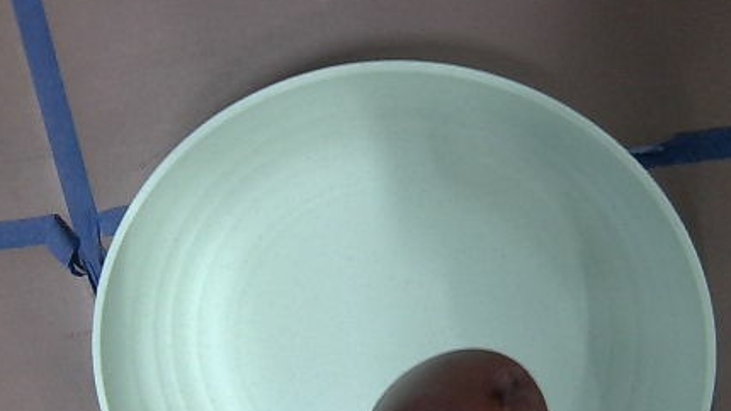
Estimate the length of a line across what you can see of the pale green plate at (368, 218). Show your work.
True size ≈ 19.3 cm
Edge pixels: (96, 366), (706, 295)
Size in pixels = √((706 − 96)² + (366 − 295)²) = 614 px
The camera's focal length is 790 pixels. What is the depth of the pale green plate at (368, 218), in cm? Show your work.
Depth = focal length × true size ÷ size in pixels = 790 × 19.3 ÷ 614 = 24.8 cm
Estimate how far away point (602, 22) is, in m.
0.243
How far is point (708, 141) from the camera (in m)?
0.251
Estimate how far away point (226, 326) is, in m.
0.275
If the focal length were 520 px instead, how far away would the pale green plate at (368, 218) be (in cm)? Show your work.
Depth = focal length × true size ÷ size in pixels = 520 × 19.3 ÷ 614 = 16.3 cm
